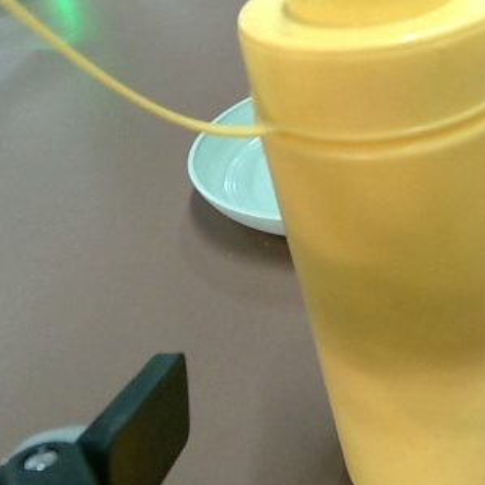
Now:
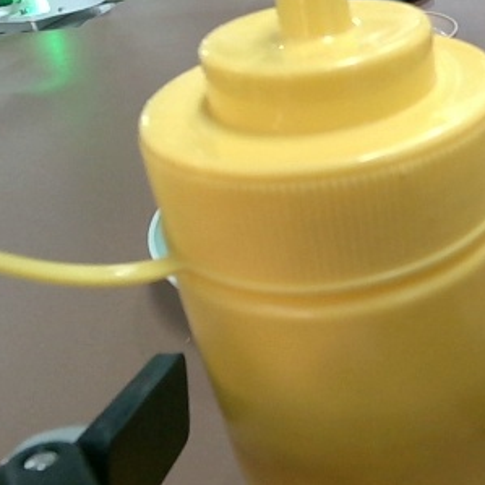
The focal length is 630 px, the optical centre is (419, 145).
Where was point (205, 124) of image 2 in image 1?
[290, 21]
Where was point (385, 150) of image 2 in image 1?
[427, 32]
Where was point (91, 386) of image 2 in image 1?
[149, 293]
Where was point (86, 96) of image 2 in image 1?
[106, 50]
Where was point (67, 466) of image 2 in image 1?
on the gripper
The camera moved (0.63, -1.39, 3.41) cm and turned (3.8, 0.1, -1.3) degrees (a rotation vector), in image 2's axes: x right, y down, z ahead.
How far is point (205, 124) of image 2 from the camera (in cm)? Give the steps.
Same point in image 1: (290, 21)
Lens distortion: small
Corrected for the turn = (290, 21) rotated by (-3.8, -0.1, 1.3) degrees = (293, 61)
Disparity in x = 293 - 205 = 88 px
Pixels from centre = 293 - 419 = -126 px
Depth = (focal length * move right - pixels from centre * move ahead) / disparity = (630 * 0.63 - (-126) * 3.41) / 88 = (396.9 - (-429.66)) / 88 = 826.56 / 88 = 9.4 cm
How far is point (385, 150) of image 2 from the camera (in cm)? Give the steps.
Same point in image 1: (427, 32)
Lens distortion: small
Corrected for the turn = (427, 32) rotated by (-3.8, -0.1, 1.3) degrees = (428, 75)
Disparity in y = 75 - 150 = -75 px
Pixels from centre = 75 - 145 = -70 px
Depth = (focal length * move down - pixels from centre * move ahead) / disparity = (630 * (-1.39) - (-70) * 3.41) / (-75) = (-875.7 - (-238.7)) / (-75) = -637 / (-75) = 8.5 cm
